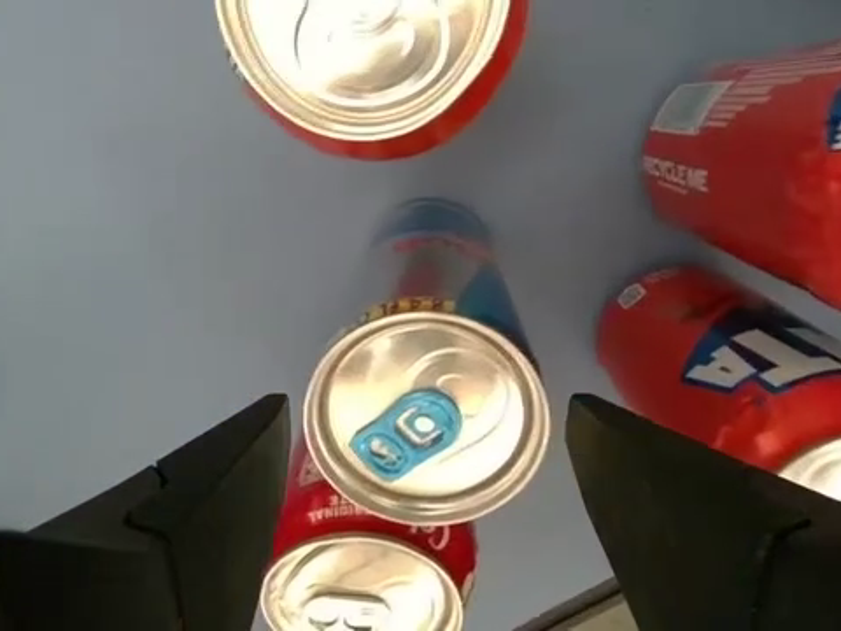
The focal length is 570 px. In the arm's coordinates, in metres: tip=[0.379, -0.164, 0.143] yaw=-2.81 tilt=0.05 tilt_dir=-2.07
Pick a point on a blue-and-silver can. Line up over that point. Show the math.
Blue-and-silver can: at (428, 414)
Going straight down, the gripper lands at: (423, 397)
Error right in the picture: about 0.001 m
Error up in the picture: about -0.003 m
Picture right, in the arm's axes = (cos(yaw), sin(yaw)) = (cos(-2.81), sin(-2.81)) = (-0.946, -0.326)
Picture up, in the arm's axes = (-sin(yaw), cos(yaw)) = (0.326, -0.946)
Move = error right * picture right + error up * picture up = 0.001 * (-0.946, -0.326) + (-0.003) * (0.326, -0.946) = (-0.002, 0.003) m
New position = tip + move = (0.379, -0.164) + (-0.002, 0.003) = (0.377, -0.161) m
Length of the move = sqrt((-0.002)^2 + 0.003^2) = 0.004 m
Lined up to begin with (within 0.02 m)? 0.004 < 0.02, so yes
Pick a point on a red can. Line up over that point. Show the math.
Red can: at (789, 141)
Going straight down, the gripper lands at: (423, 397)
Error right in the picture: about 0.092 m
Error up in the picture: about 0.051 m
Picture right, in the arm's axes = (cos(yaw), sin(yaw)) = (cos(-2.81), sin(-2.81)) = (-0.946, -0.326)
Picture up, in the arm's axes = (-sin(yaw), cos(yaw)) = (0.326, -0.946)
Move = error right * picture right + error up * picture up = 0.092 * (-0.946, -0.326) + 0.051 * (0.326, -0.946) = (-0.070, -0.078) m
New position = tip + move = (0.379, -0.164) + (-0.070, -0.078) = (0.309, -0.242) m
Length of the move = sqrt((-0.070)^2 + (-0.078)^2) = 0.105 m
Lined up to begin with (within 0.02 m)? 0.105 >= 0.02, so no
